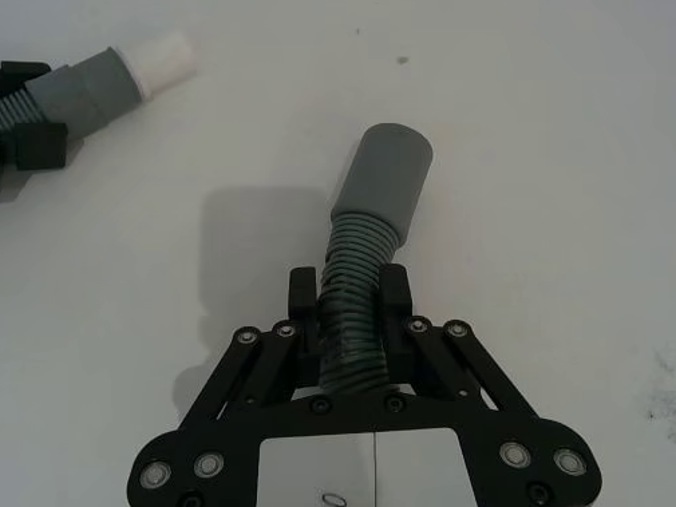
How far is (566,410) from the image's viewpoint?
159 millimetres

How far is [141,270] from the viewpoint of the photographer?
0.174 m

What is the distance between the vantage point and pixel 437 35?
22.2 cm

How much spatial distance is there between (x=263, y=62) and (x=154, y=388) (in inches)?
5.29

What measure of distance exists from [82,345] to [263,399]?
0.069m

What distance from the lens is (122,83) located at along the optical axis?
185mm

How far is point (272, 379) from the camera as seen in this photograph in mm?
138

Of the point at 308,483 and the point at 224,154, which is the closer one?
the point at 308,483

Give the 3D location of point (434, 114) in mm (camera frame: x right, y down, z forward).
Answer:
(38, -55, 204)

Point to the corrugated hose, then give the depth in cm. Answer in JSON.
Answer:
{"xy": [358, 264], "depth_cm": 16.7}

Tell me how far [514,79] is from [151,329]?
0.168 m

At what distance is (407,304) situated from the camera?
0.155 meters

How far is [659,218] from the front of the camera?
187 millimetres

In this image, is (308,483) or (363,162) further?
(363,162)

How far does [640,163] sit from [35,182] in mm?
224

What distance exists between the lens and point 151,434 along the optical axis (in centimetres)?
15.3

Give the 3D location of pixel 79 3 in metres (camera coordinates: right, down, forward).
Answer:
(-0.116, -0.112, 0.226)
